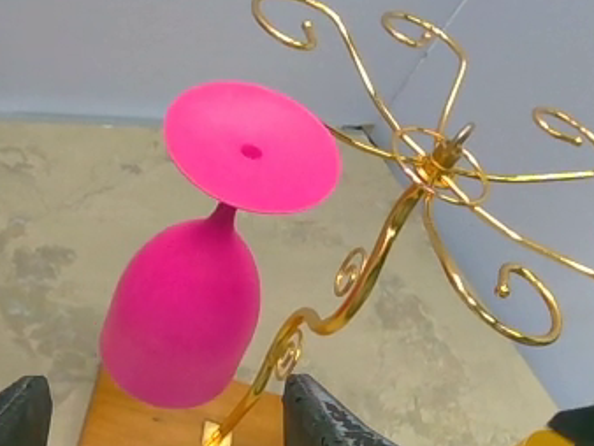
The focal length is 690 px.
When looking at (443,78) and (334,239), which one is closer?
(334,239)

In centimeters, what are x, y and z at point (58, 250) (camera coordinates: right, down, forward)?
(-22.2, 2.5, 61.5)

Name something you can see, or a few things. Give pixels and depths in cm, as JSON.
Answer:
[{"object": "rack", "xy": [434, 181], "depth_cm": 36.2}]

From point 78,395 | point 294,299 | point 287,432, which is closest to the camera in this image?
point 287,432

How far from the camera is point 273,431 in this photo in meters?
0.57

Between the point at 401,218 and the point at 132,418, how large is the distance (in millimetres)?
273

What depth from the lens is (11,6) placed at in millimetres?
647

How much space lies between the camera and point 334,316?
40.2cm

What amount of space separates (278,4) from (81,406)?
51.1cm

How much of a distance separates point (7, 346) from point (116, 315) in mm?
229

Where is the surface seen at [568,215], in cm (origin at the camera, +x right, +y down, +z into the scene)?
(31.2, -0.7, 84.4)

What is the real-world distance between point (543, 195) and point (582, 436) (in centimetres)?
50.4

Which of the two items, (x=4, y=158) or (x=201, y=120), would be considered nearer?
(x=201, y=120)

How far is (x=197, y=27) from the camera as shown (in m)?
0.78

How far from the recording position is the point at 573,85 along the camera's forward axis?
0.84 meters

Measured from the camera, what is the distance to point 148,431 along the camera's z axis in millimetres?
513

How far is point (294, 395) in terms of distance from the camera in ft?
0.43

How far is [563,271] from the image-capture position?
84.9 cm
